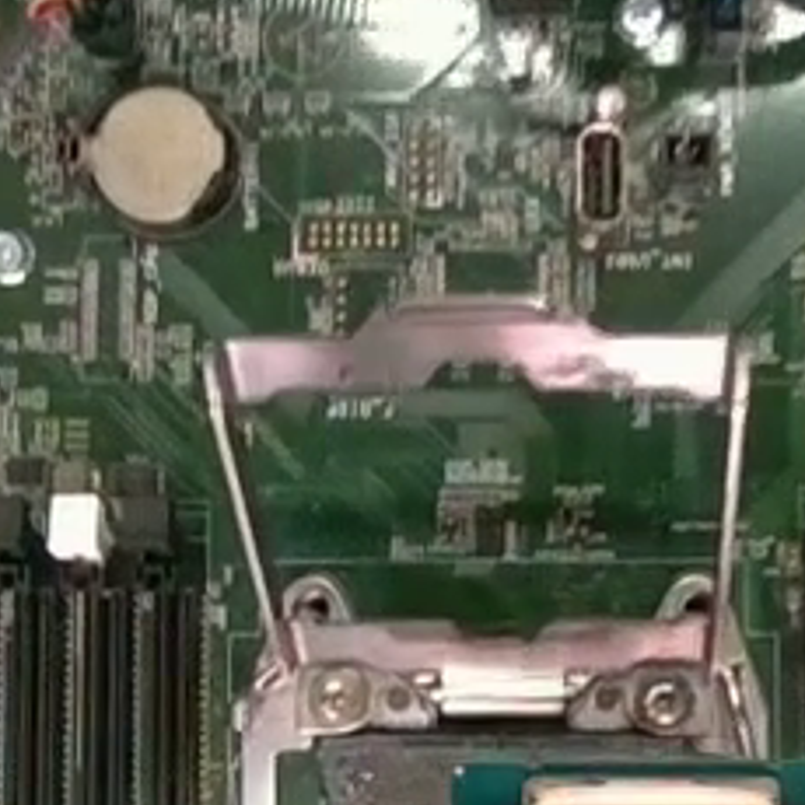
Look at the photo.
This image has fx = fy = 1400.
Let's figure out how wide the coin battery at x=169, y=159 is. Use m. roughly 0.023 m
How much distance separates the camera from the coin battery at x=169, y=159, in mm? roughly 202 mm
